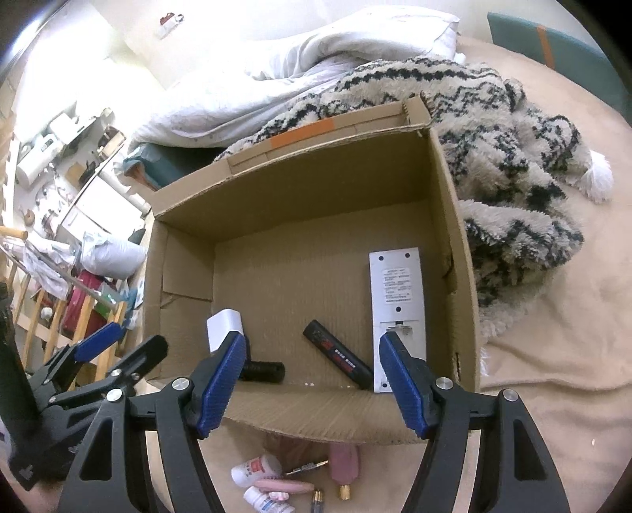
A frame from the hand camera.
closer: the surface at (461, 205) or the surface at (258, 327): the surface at (461, 205)
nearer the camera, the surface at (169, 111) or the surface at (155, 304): the surface at (155, 304)
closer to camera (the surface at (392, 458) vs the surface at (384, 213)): the surface at (392, 458)
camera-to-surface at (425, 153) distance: 0.145 m
